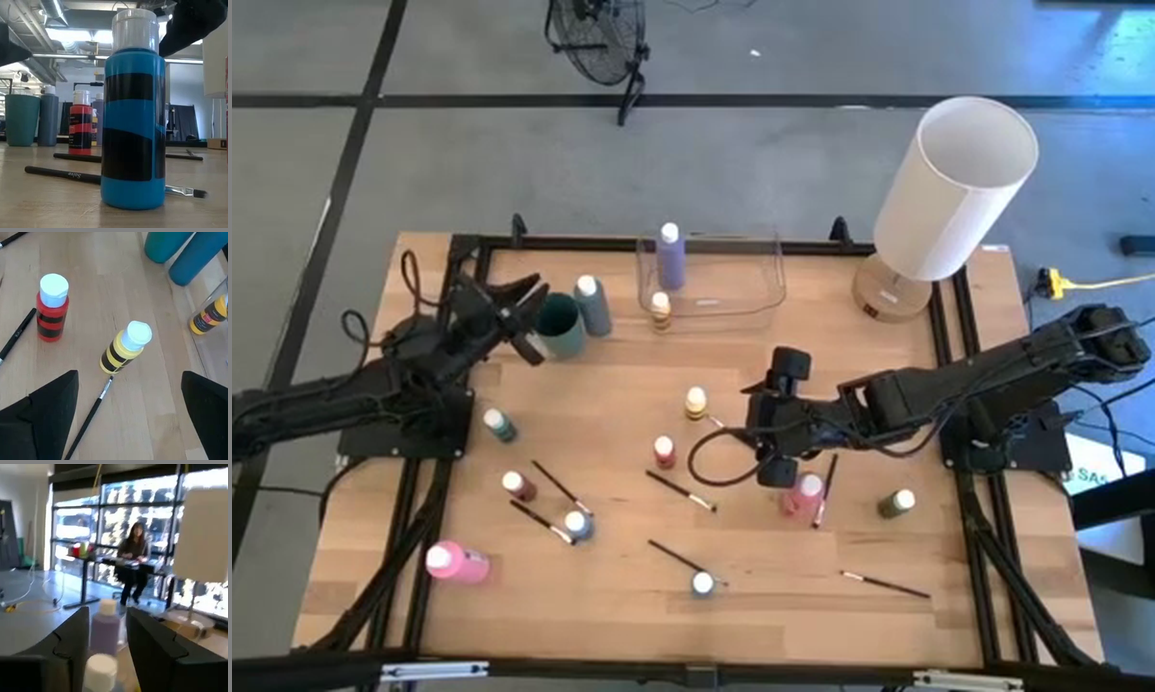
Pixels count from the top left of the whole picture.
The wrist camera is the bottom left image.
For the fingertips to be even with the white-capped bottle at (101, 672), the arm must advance 0.04 metres.
